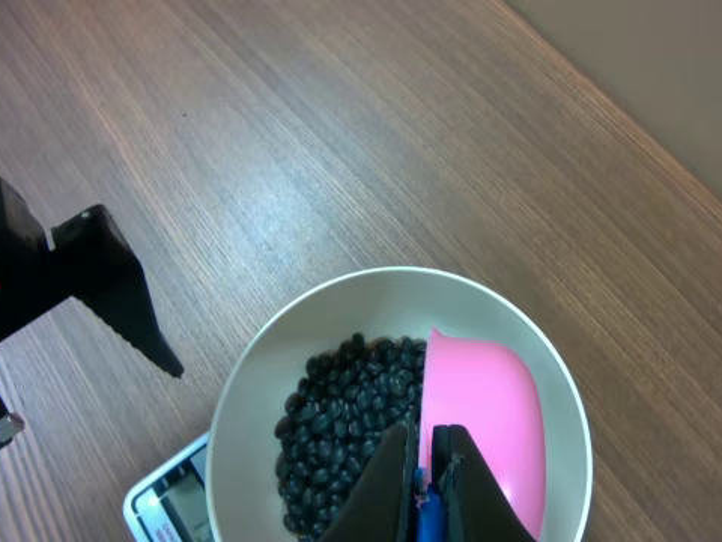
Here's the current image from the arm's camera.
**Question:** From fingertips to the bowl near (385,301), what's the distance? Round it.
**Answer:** 17 centimeters

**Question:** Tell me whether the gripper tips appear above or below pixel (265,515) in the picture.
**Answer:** Above

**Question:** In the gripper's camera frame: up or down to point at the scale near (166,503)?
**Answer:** Down

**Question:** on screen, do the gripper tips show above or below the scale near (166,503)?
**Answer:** Above

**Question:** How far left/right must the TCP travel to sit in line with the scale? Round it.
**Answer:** Left 15 centimeters

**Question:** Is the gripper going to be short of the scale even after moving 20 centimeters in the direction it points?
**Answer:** Nope

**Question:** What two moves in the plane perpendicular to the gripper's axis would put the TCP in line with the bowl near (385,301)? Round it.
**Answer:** Left 2 centimeters and down 5 centimeters

